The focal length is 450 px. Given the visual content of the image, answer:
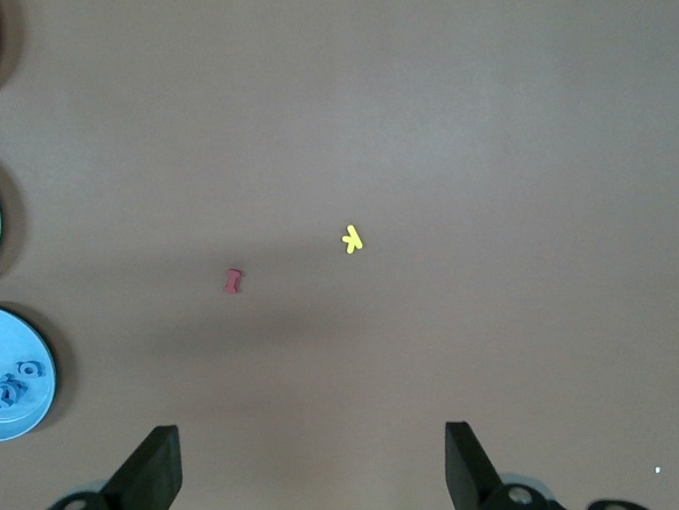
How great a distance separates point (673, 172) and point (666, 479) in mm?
439

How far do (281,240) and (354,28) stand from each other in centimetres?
27.9

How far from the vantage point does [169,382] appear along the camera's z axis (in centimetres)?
63.0

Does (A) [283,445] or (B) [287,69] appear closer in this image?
(B) [287,69]

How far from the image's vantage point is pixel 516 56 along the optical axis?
1.828 feet

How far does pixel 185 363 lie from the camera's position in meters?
0.625

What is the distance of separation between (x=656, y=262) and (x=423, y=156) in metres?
0.343

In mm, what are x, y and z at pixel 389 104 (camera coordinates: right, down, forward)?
(63, -189, 569)

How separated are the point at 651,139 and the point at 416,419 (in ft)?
1.582

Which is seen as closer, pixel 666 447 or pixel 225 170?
pixel 225 170

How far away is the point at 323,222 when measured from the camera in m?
0.593

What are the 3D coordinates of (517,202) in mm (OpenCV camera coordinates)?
(231, -69, 583)

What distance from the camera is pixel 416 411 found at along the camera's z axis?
0.629 m

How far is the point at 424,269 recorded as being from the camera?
0.599 meters

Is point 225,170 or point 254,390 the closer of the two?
point 225,170

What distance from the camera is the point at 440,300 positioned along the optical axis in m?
0.605

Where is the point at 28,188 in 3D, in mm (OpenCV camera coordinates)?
(-410, -88, 595)

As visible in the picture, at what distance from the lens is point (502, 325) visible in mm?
608

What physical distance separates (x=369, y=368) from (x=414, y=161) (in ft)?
0.937

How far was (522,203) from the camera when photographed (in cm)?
58.3

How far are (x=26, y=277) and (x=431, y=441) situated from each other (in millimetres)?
608
